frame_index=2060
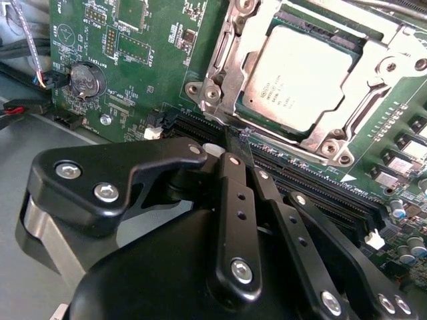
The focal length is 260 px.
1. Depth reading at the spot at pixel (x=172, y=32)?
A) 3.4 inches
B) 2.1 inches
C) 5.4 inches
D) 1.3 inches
C)
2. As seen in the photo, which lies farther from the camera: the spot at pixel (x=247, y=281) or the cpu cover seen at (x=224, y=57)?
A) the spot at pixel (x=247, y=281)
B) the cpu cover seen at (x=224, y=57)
B)
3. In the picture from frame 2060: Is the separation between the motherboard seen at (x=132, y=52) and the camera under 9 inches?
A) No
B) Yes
B)
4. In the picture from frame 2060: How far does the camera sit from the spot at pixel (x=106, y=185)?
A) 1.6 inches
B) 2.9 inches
B)
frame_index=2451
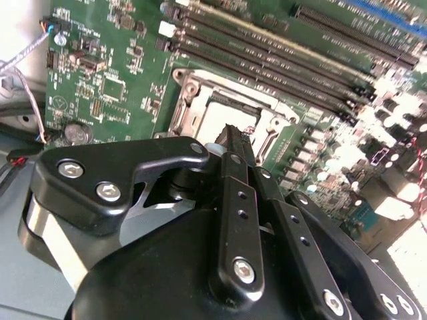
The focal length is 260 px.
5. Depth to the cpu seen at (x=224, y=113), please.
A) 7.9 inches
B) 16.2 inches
A)
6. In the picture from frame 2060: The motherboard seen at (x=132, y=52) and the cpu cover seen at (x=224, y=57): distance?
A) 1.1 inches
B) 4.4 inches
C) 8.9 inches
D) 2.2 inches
D)
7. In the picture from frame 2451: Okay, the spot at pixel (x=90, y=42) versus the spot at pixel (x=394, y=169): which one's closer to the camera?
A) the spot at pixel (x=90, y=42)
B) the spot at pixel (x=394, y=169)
A)
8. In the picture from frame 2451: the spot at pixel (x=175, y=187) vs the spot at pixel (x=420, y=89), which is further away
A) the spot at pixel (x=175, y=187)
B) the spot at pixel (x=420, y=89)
B)
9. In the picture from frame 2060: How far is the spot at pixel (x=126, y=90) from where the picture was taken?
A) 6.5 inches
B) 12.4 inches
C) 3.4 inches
A)
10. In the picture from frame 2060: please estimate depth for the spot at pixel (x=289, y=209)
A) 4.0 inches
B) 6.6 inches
A)
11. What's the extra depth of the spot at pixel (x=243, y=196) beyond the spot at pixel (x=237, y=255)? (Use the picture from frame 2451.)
1.1 inches
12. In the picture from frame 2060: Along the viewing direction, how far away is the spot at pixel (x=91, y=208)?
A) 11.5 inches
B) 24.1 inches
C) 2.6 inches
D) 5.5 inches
C)
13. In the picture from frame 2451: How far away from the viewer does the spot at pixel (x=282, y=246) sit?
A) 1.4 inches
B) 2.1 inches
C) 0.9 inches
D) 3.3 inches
D)
